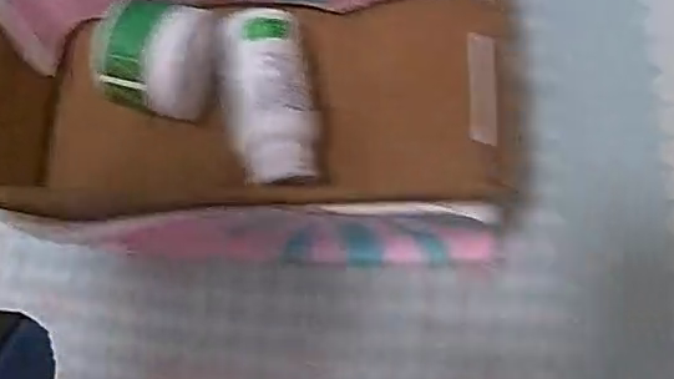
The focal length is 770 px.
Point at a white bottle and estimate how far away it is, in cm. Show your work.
Position in the image: (265, 82)
Edges: (224, 104), (310, 89)
Size in pixels = √((310 - 224)² + (104 - 89)²) = 87 px
Physical size ≈ 5.0 cm
Distance = focal length × physical size / size in pixels = 770 × 5.0 / 87 = 44.3 cm
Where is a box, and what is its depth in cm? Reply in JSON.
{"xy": [411, 77], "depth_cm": 46.2}
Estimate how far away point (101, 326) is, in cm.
43.6
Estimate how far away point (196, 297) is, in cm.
43.4
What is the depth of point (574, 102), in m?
0.440
